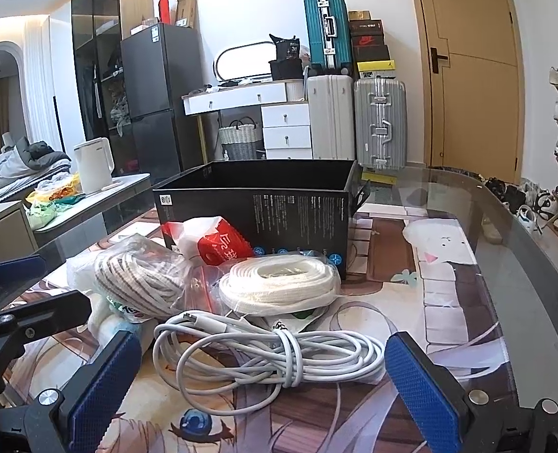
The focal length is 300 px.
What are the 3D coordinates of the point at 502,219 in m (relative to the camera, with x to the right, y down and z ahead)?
(0.320, -0.017, 0.336)

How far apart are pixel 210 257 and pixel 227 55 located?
8.336 feet

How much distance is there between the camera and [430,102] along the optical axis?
6.561 feet

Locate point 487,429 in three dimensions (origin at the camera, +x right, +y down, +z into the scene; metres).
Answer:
(0.051, 0.046, 0.044)

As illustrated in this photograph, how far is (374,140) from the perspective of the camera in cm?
181.9

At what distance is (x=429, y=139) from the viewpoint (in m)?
2.131

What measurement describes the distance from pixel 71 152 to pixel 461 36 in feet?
13.129

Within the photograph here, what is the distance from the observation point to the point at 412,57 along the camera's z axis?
1.892 m

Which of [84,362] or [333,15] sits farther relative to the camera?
[333,15]

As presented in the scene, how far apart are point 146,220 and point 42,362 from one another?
0.891 ft

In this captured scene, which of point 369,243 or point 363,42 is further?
point 363,42

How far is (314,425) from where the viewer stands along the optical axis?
11.9 centimetres

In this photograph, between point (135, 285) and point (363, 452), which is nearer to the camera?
point (363, 452)

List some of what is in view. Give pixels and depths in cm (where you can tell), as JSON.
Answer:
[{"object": "desk", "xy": [539, 266]}, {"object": "black box", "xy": [264, 208], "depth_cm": 23.0}, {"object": "red-and-white bag", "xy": [216, 242], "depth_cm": 21.4}, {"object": "flat white coil", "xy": [279, 280], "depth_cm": 18.4}, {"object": "coiled white cable", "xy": [274, 353]}]

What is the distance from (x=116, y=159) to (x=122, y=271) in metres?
3.042

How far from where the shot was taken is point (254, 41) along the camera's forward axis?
215.3cm

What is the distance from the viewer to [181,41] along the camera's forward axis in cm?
209.2

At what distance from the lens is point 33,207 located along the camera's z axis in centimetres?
74.1
